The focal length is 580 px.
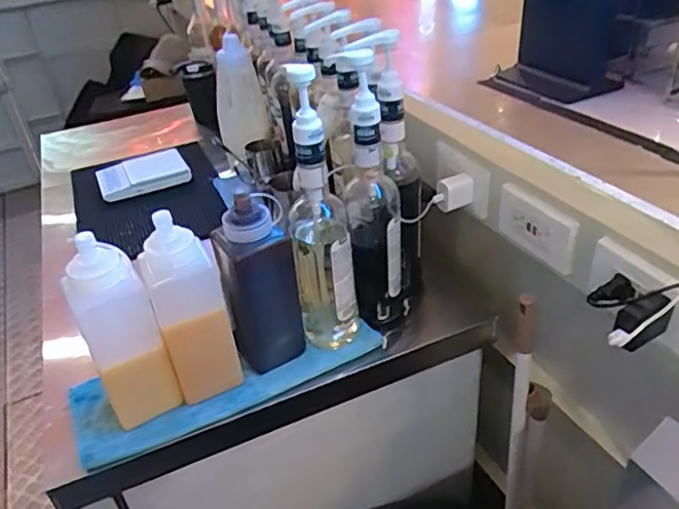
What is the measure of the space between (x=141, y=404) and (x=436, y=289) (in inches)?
17.40

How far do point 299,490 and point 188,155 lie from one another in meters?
0.84

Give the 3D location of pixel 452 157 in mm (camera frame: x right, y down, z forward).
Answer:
(160, -137, 824)

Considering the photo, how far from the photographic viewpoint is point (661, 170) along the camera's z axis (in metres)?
2.49

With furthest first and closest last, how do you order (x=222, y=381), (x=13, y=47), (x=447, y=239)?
(x=13, y=47), (x=447, y=239), (x=222, y=381)

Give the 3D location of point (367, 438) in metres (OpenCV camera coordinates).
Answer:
(0.040, 0.265, 0.835)

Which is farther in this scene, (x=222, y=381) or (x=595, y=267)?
(x=222, y=381)

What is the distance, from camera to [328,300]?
789 millimetres

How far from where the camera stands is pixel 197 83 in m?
1.39

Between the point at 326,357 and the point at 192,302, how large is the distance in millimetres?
207

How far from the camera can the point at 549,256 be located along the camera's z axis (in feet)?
2.27

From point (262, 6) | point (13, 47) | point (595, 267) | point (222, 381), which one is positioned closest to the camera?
point (595, 267)

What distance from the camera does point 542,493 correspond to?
87.7cm

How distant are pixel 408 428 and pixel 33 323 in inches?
71.88

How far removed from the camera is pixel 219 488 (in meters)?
0.77

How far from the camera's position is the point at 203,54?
1455 millimetres

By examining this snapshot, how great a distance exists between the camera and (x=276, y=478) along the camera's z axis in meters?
0.81

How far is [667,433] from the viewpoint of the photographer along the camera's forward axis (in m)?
0.51

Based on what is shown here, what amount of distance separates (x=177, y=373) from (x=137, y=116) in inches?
44.09

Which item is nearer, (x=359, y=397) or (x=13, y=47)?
(x=359, y=397)

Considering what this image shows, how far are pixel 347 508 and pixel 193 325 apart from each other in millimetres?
432

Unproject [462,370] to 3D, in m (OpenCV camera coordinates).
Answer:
(0.177, 0.168, 0.838)

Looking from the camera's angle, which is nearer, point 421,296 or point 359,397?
point 359,397
